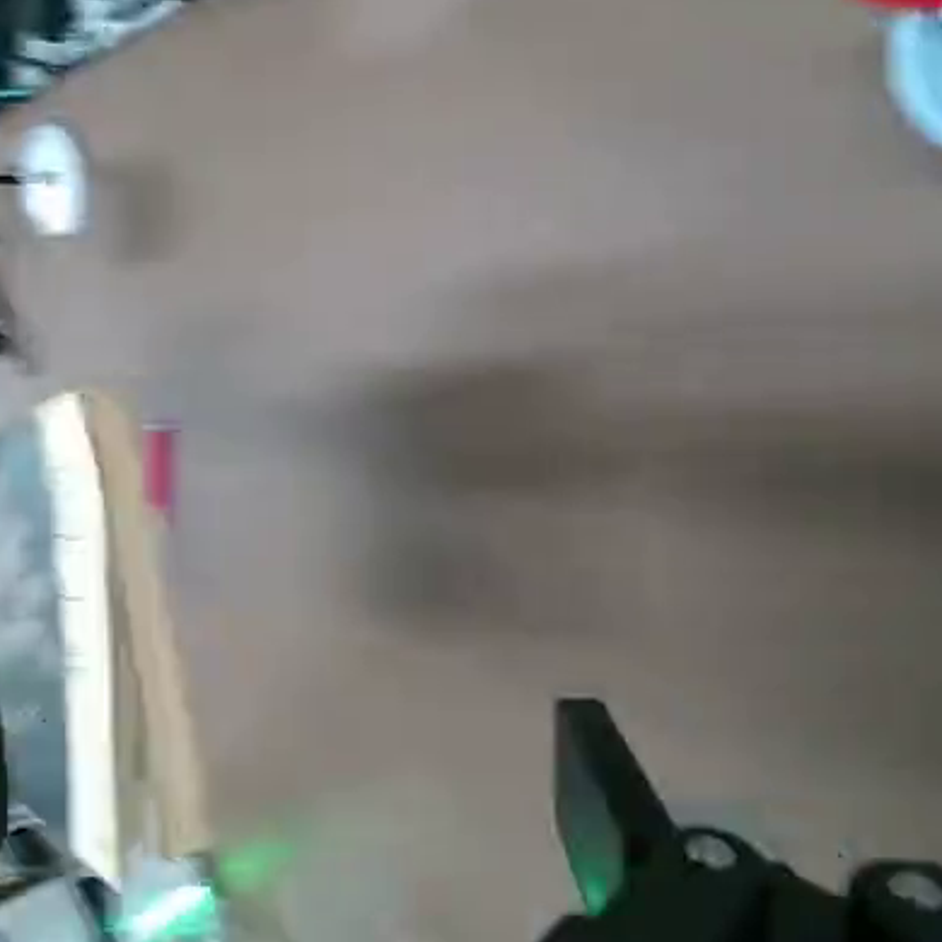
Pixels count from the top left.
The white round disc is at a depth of 113.4 centimeters.
